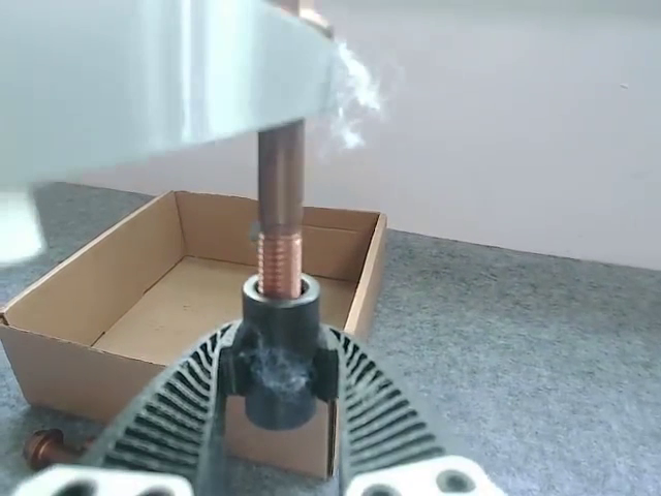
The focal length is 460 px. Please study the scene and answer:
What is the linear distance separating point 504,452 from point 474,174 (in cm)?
24.9

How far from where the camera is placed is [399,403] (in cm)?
9.3

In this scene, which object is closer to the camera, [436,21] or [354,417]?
[354,417]

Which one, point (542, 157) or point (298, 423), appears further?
point (542, 157)

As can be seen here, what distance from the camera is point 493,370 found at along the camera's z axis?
1.032ft

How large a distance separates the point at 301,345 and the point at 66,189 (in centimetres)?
60.0

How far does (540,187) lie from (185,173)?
375mm

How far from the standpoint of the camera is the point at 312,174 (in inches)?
18.94

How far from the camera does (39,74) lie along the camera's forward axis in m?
0.048

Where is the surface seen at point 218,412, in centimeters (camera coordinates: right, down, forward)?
(-2.5, 3.4, 9.6)

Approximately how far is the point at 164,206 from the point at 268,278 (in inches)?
12.50

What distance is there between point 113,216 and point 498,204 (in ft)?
1.356

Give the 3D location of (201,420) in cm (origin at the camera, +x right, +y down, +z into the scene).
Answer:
(-2.6, 3.3, 8.9)

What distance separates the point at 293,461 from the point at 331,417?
38 millimetres

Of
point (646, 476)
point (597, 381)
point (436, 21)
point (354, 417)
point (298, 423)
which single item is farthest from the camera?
point (436, 21)

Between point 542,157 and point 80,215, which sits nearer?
point 542,157

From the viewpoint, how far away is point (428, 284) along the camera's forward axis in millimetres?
399

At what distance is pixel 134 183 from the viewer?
563mm

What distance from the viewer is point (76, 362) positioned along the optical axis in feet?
0.798

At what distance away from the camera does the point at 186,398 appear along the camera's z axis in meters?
0.094

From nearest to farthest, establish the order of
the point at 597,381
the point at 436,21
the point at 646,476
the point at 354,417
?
the point at 354,417 → the point at 646,476 → the point at 597,381 → the point at 436,21

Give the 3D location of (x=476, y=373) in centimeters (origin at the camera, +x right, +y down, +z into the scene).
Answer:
(9.2, 8.4, 31.2)

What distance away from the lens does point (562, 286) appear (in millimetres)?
401
